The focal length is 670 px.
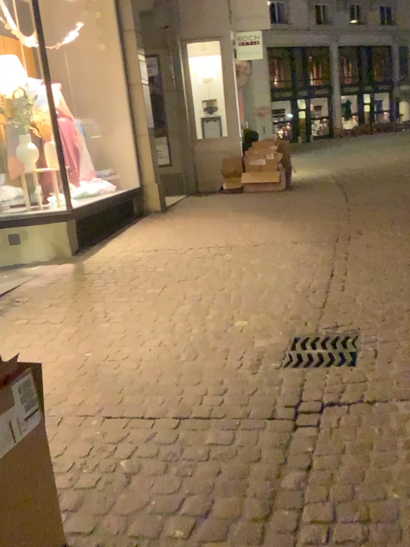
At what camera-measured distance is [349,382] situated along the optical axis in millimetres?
3012

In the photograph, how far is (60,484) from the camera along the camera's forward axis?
2437mm

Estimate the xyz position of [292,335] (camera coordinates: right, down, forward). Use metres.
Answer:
(0.48, 0.34, 3.70)

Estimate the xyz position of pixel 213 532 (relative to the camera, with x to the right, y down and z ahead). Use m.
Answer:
(0.03, 0.83, 2.11)

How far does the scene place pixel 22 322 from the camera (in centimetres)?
442

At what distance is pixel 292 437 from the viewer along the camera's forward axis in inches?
103

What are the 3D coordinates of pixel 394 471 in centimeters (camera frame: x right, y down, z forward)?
(65, 68, 226)

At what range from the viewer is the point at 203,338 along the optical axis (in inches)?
150

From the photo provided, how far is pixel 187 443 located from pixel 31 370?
90 centimetres

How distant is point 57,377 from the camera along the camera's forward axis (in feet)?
11.4

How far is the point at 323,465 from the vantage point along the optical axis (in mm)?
2389

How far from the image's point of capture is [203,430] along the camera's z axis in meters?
2.76

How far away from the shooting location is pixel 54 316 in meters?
4.50
